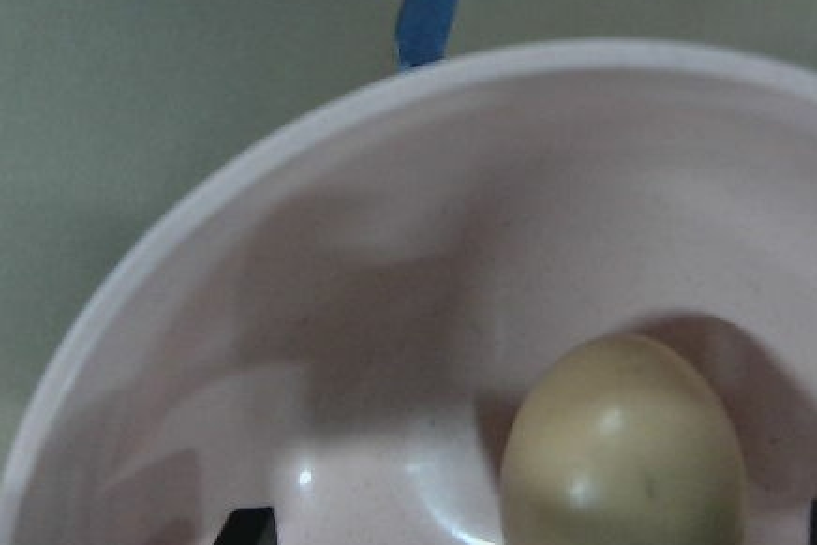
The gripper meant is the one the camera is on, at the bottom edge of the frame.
Is the egg higher or lower than the gripper's aim point in the wrist camera, and by what distance?

1.8cm up

Could you work out how far sideways the hand must move to line up with the egg?

1.1cm right

